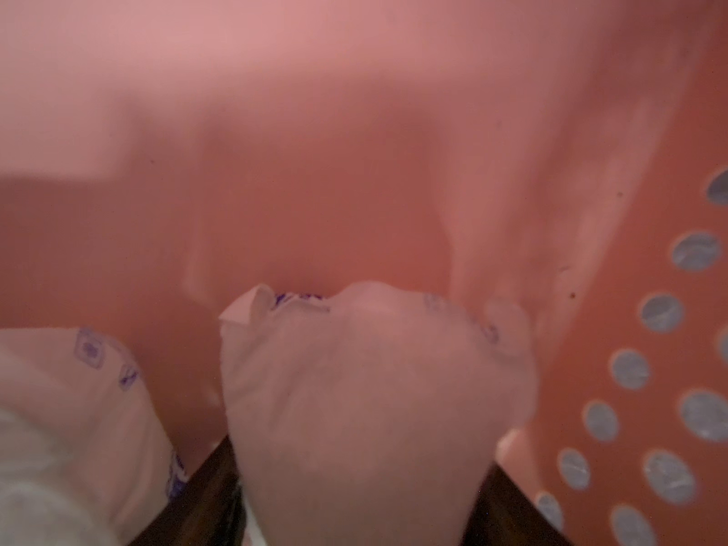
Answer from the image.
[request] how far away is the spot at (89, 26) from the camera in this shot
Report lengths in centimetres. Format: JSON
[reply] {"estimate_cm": 6.3}
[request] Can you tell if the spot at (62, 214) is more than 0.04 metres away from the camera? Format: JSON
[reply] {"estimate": true}
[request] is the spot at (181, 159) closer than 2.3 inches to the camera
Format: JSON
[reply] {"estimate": false}
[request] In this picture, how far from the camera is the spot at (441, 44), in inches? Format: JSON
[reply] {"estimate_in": 3.0}
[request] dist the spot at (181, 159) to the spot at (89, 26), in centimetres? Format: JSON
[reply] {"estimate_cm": 3.1}
